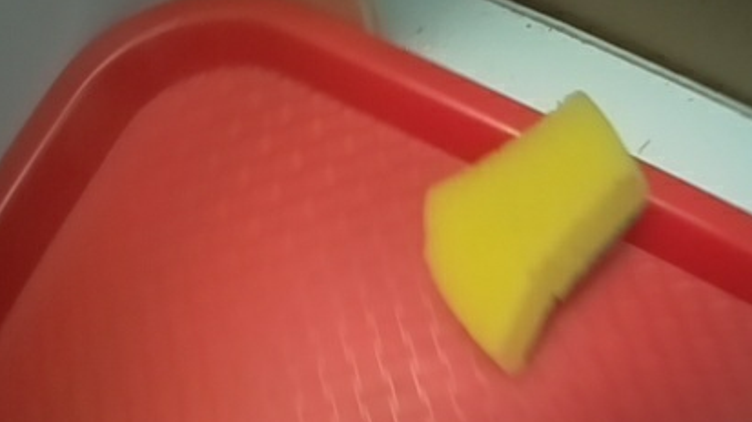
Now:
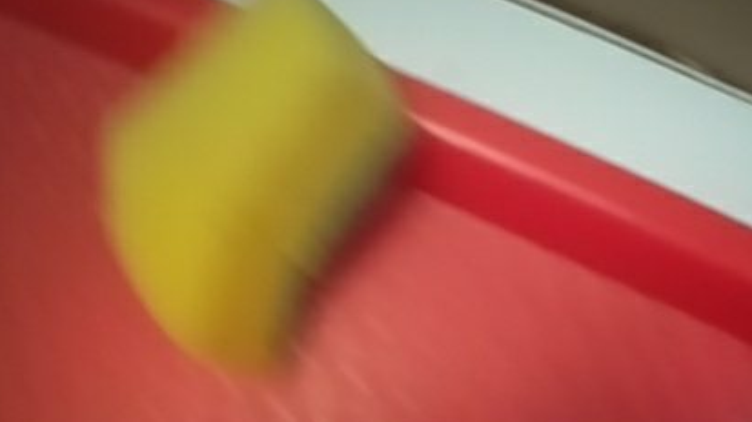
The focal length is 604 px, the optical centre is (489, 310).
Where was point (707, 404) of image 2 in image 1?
out of view
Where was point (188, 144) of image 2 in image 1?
[512, 218]
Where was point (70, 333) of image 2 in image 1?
[366, 338]
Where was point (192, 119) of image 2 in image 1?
[515, 200]
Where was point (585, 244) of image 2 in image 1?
out of view
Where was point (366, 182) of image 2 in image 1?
[614, 242]
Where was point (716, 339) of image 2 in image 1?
out of view
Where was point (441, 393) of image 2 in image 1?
[645, 397]
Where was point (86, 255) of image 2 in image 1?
[377, 280]
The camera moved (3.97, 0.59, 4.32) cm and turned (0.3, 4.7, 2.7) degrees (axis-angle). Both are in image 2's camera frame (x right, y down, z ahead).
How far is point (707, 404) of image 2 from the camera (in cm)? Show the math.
Same point in image 1: out of view, so can't triangulate
Depth ≈ 12.6 cm
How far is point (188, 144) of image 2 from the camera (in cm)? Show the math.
Same point in image 1: (512, 218)
Lens distortion: too large to triangulate
Depth ≈ 9.1 cm
